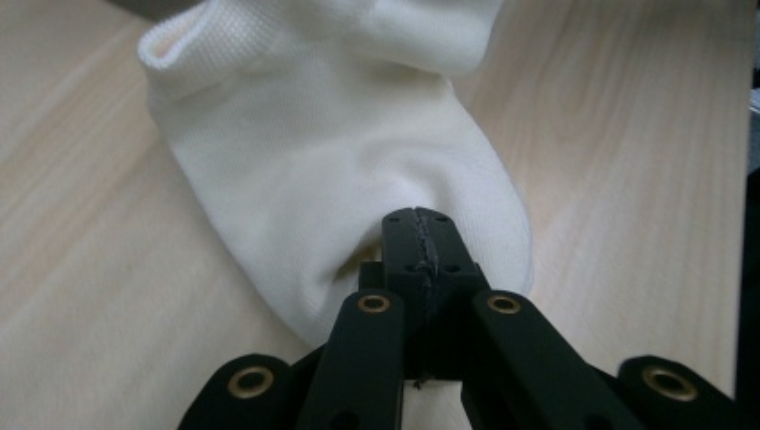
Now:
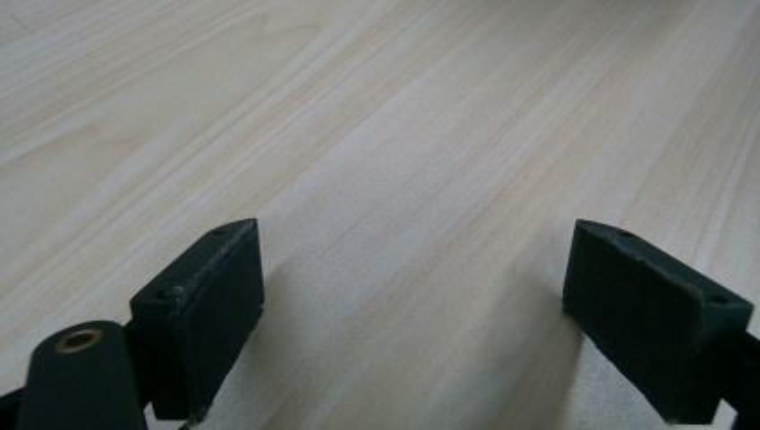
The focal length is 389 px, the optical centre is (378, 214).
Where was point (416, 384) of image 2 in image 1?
out of view
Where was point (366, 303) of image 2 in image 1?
out of view
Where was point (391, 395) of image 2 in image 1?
out of view
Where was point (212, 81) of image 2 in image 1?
out of view
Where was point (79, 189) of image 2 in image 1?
out of view
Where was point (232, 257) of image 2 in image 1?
on the gripper
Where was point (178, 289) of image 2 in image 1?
on the gripper
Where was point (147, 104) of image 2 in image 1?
out of view
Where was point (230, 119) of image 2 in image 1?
out of view
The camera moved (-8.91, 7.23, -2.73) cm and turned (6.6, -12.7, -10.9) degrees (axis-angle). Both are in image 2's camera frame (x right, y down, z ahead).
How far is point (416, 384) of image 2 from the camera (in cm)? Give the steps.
In image 1: out of view, so can't triangulate
Depth ~ 9.2 cm
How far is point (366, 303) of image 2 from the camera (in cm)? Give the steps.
In image 1: out of view, so can't triangulate
Depth ~ 10.2 cm
